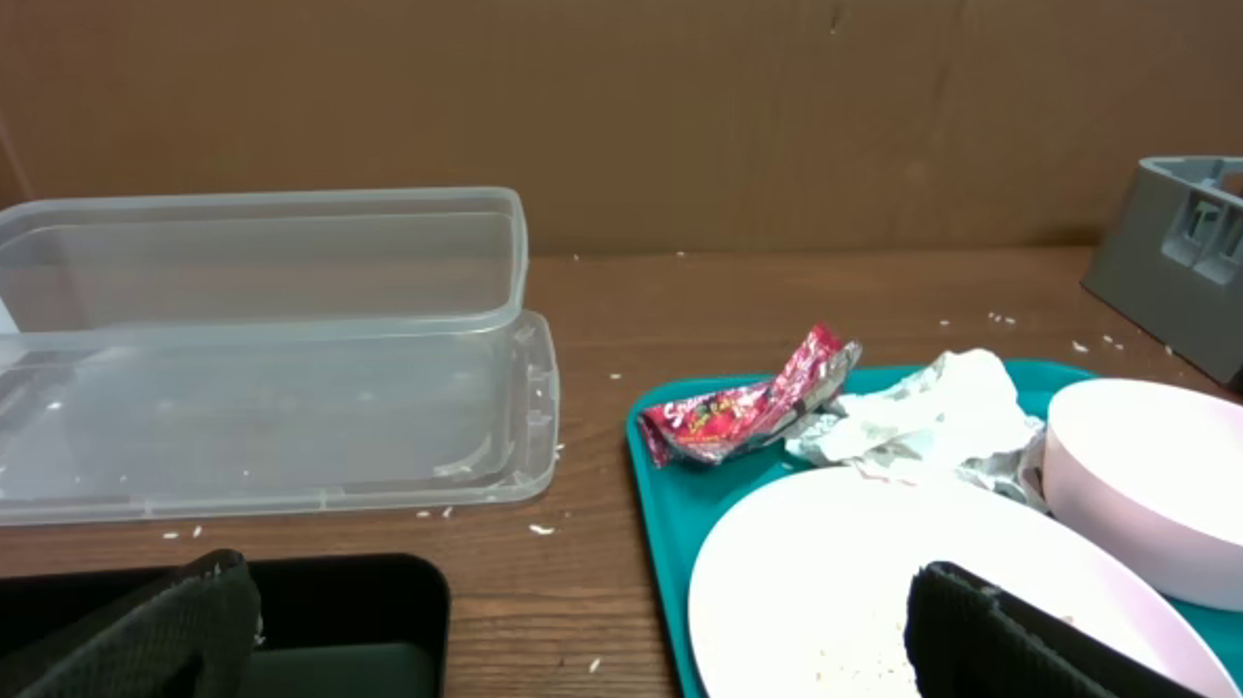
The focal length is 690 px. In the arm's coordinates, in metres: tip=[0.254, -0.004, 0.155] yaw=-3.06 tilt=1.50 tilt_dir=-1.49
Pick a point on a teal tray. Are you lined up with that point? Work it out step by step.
Teal tray: pixel (688, 495)
Going straight down, the gripper lands: below the image
Error right in the image ≈ 0.055 m
Error up in the image ≈ 0.196 m
Image right, in the arm's axes = (cos(yaw), sin(yaw)) = (cos(-3.06), sin(-3.06)) = (-0.997, -0.082)
Image up, in the arm's axes = (-sin(yaw), cos(yaw)) = (0.082, -0.997)
Move = error right * image right + error up * image up = 0.055 * (-0.997, -0.082) + 0.196 * (0.082, -0.997) = (-0.039, -0.200) m
Goal = tip + move = (0.254, -0.004) + (-0.039, -0.200) = (0.215, -0.204) m
Distance to move = sqrt((-0.039)^2 + (-0.200)^2) = 0.204 m
Lined up (within 0.02 m)? 0.204 >= 0.02, so no
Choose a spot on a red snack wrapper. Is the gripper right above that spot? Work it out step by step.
Red snack wrapper: pixel (711, 427)
Going straight down, the gripper lands: below the image
Error right in the image ≈ 0.070 m
Error up in the image ≈ 0.229 m
Image right, in the arm's axes = (cos(yaw), sin(yaw)) = (cos(-3.06), sin(-3.06)) = (-0.997, -0.082)
Image up, in the arm's axes = (-sin(yaw), cos(yaw)) = (0.082, -0.997)
Move = error right * image right + error up * image up = 0.070 * (-0.997, -0.082) + 0.229 * (0.082, -0.997) = (-0.051, -0.234) m
Goal = tip + move = (0.254, -0.004) + (-0.051, -0.234) = (0.203, -0.238) m
Distance to move = sqrt((-0.051)^2 + (-0.234)^2) = 0.239 m
Lined up (within 0.02 m)? 0.239 >= 0.02, so no
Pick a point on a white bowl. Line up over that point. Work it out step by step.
White bowl: pixel (1151, 442)
Going straight down, the gripper lands: below the image
Error right in the image ≈ 0.292 m
Error up in the image ≈ 0.212 m
Image right, in the arm's axes = (cos(yaw), sin(yaw)) = (cos(-3.06), sin(-3.06)) = (-0.997, -0.082)
Image up, in the arm's axes = (-sin(yaw), cos(yaw)) = (0.082, -0.997)
Move = error right * image right + error up * image up = 0.292 * (-0.997, -0.082) + 0.212 * (0.082, -0.997) = (-0.274, -0.235) m
Goal = tip + move = (0.254, -0.004) + (-0.274, -0.235) = (-0.020, -0.239) m
Distance to move = sqrt((-0.274)^2 + (-0.235)^2) = 0.361 m
Lined up already (within 0.02 m)? 0.361 >= 0.02, so no
